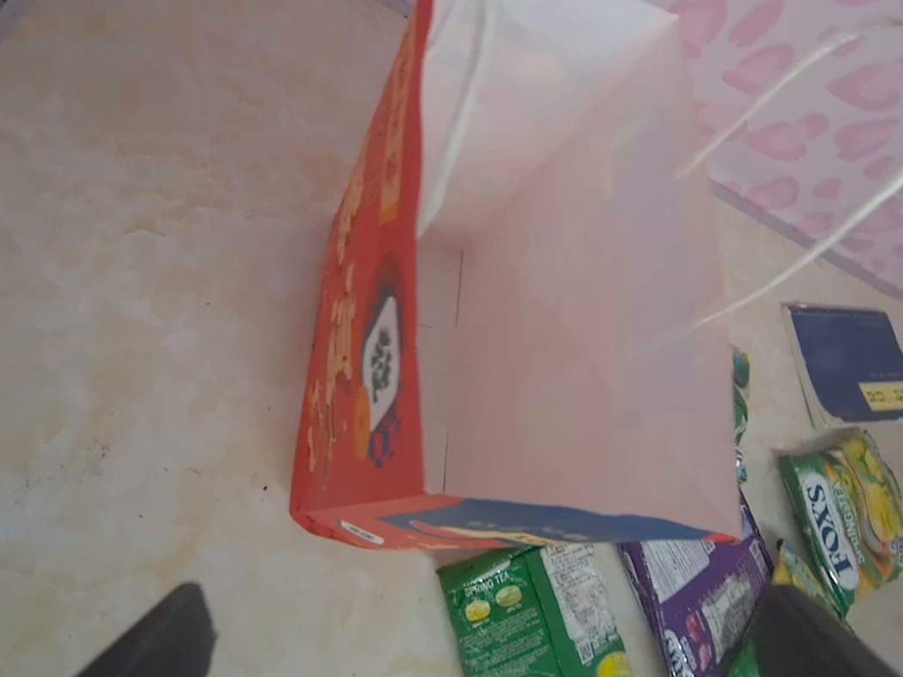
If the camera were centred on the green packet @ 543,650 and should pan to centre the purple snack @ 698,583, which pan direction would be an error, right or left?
Left
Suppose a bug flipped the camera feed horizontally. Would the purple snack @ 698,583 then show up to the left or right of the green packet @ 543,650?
Left
